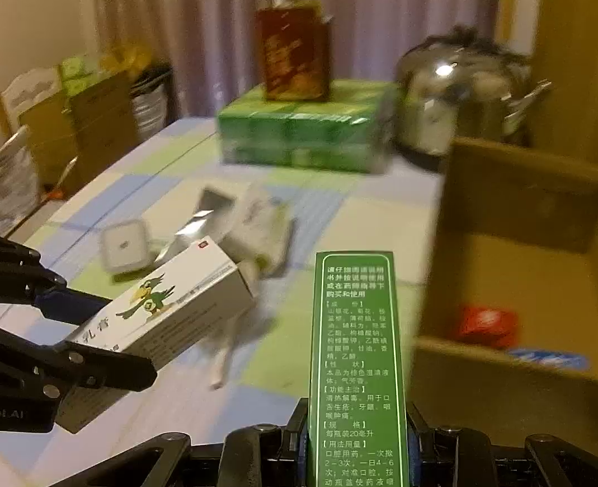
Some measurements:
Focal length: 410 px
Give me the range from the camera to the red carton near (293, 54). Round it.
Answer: Depth: 25 in.
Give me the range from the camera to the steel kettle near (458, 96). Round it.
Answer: Depth: 24 in.
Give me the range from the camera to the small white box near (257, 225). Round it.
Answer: Depth: 19 in.
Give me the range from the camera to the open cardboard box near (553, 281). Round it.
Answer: Depth: 17 in.
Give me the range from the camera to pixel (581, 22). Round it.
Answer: Depth: 22 in.
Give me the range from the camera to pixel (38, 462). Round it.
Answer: Depth: 11 in.
